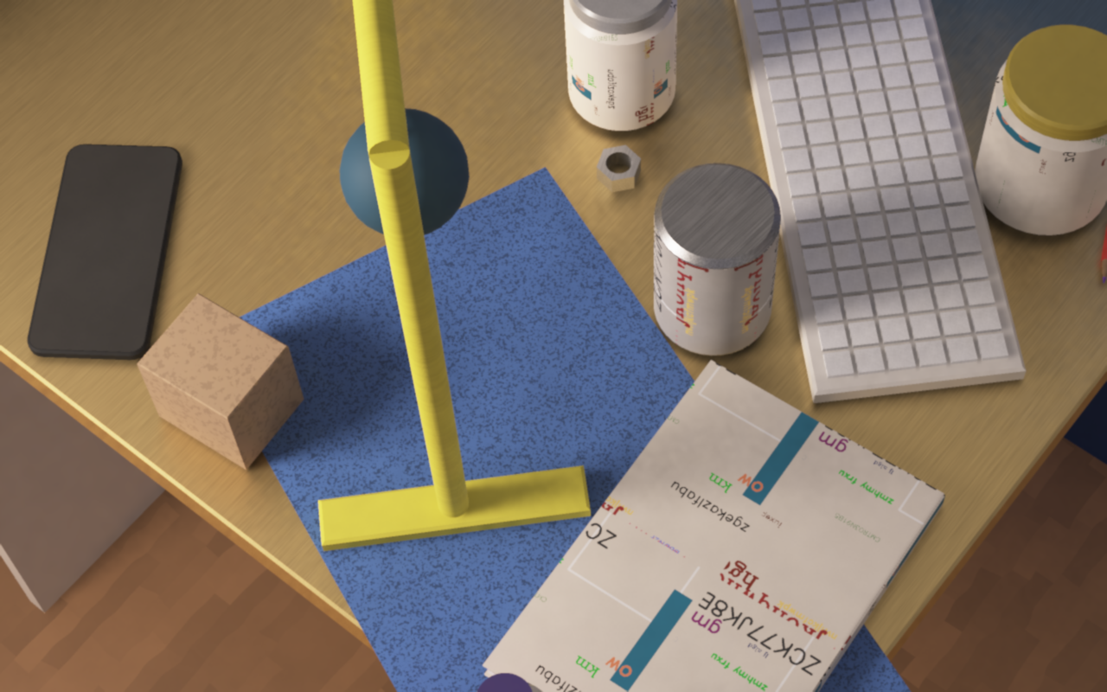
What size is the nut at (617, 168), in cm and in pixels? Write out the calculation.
Real span ~ 2.8 cm
Endpoints: (597, 168), (640, 168)
Span in pixels = 640 - 597 = 43 px
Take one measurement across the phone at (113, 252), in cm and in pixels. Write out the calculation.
Real span ~ 7.9 cm
Endpoints: (48, 241), (164, 262)
Span in pixels = sqrt((164 - 48)**2 + (262 - 241)**2) = 118 px
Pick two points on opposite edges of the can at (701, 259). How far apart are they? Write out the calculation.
Real span ~ 7.2 cm
Endpoints: (654, 259), (776, 259)
Span in pixels = 776 - 654 = 122 px
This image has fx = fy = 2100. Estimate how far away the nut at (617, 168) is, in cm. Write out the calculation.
Distance = focal length * real span / span in pixels = 2100 * 2.8 / 43 = 136.7 cm
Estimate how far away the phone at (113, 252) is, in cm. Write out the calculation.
Distance = focal length * real span / span in pixels = 2100 * 7.9 / 118 = 140.6 cm
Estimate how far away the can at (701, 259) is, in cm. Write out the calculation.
Distance = focal length * real span / span in pixels = 2100 * 7.2 / 122 = 123.9 cm
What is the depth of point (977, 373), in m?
1.275
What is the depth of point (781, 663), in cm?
118.4
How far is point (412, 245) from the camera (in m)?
0.983
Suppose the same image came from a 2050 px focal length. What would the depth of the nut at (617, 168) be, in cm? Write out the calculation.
Distance = focal length * real span / span in pixels = 2050 * 2.8 / 43 = 133.5 cm
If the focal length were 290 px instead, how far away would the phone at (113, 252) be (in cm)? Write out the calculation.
Distance = focal length * real span / span in pixels = 290 * 7.9 / 118 = 19.4 cm
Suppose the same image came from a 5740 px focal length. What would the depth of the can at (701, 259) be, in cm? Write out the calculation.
Distance = focal length * real span / span in pixels = 5740 * 7.2 / 122 = 338.8 cm
